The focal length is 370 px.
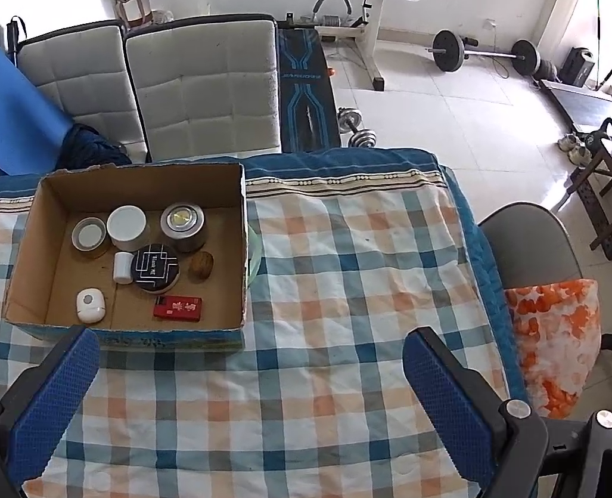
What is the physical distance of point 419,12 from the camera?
6.504 ft

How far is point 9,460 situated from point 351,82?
6.891ft

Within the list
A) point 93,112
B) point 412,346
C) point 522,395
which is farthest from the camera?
point 93,112

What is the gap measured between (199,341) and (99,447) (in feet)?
0.712

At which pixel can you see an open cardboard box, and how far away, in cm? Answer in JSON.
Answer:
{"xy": [27, 260], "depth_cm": 41.1}

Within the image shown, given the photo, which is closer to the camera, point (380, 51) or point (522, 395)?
point (522, 395)

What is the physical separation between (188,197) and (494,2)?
8.463 ft

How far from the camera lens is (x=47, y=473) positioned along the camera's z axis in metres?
0.348

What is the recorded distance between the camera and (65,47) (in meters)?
0.726

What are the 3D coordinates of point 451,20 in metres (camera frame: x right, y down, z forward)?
(1.070, -1.518, 2.031)

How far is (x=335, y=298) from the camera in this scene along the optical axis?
1.757 ft

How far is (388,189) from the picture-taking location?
2.013 ft

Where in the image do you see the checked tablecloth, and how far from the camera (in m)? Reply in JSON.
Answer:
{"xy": [313, 355], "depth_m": 0.490}

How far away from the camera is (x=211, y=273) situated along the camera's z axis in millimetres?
529

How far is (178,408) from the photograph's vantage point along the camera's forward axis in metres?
0.433

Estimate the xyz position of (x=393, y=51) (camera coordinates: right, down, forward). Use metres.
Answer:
(0.609, -1.254, 2.098)

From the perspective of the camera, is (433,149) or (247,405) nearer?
(247,405)

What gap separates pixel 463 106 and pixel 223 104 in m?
1.590

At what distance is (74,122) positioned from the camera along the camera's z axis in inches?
36.14
